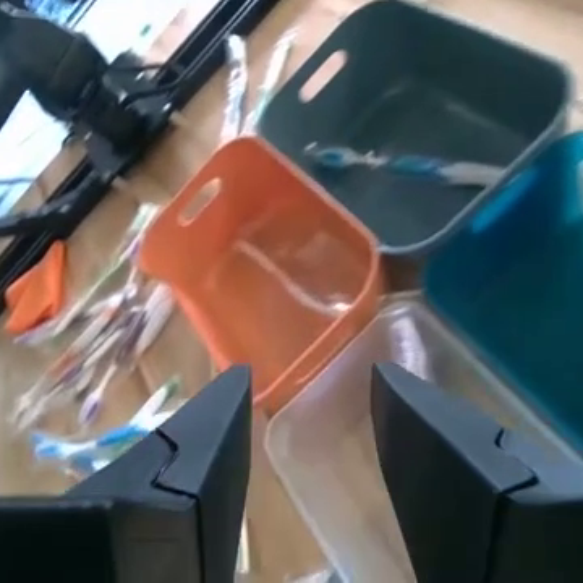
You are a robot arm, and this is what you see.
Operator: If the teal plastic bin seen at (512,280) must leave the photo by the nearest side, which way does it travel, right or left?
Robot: Right
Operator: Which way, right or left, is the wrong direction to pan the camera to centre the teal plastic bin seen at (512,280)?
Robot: Left
